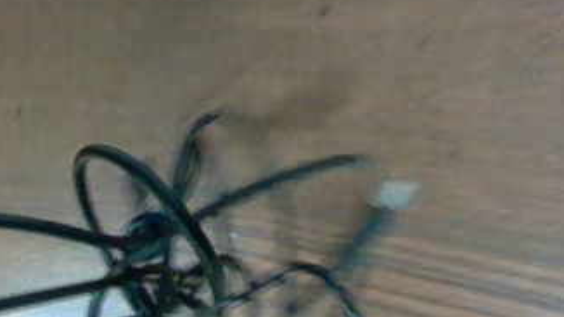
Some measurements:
Which of the surface at (185,85) and the surface at (549,2) is the camera farther from?
A) the surface at (185,85) B) the surface at (549,2)
Answer: A) the surface at (185,85)
How far does the surface at (211,243) lie from the point of view of this shot?
A) 32.4 cm B) 15.1 cm
Answer: A) 32.4 cm
Guess how far the surface at (12,174) is from the lens.
A) 20.3 cm B) 70.5 cm C) 37.9 cm
Answer: C) 37.9 cm
Along the viewing direction, how far away is the surface at (282,66)?
A) 46.6 cm B) 31.2 cm
Answer: B) 31.2 cm
Depth reading at the surface at (205,198)?
A) 66.2 cm B) 32.7 cm
Answer: B) 32.7 cm
What's the camera's distance to the surface at (120,64)?
A) 76.2 cm B) 365.4 cm C) 166.9 cm D) 34.8 cm
Answer: D) 34.8 cm
